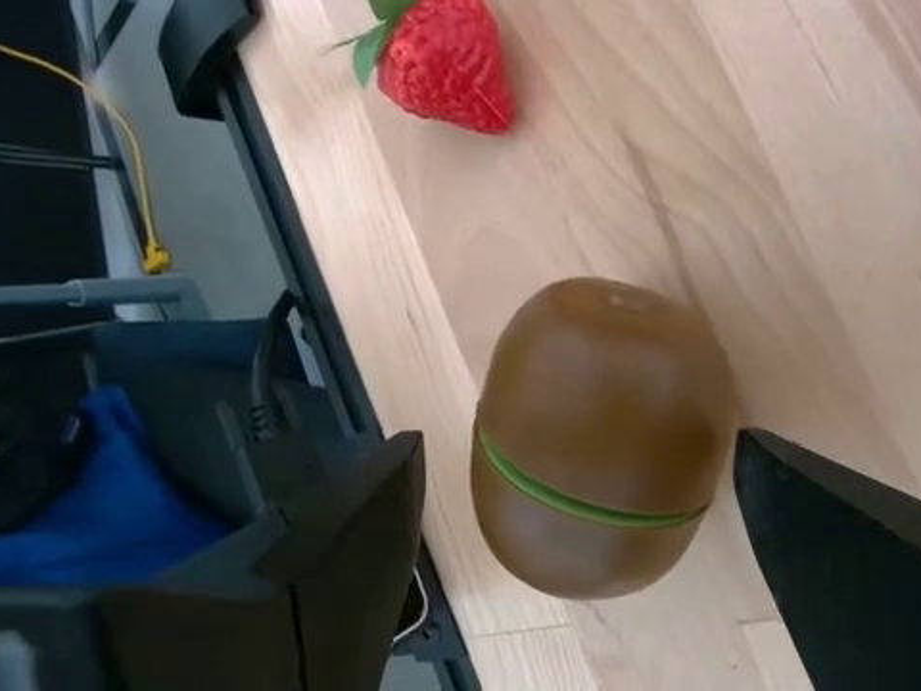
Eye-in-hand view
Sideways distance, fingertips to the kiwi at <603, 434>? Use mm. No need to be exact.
Right by 4 millimeters.
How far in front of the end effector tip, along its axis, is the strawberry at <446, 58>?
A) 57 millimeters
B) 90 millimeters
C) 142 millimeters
A
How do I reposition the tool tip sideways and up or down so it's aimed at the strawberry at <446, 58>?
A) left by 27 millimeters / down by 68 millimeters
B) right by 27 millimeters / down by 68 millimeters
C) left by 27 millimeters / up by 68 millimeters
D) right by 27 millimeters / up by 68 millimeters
C
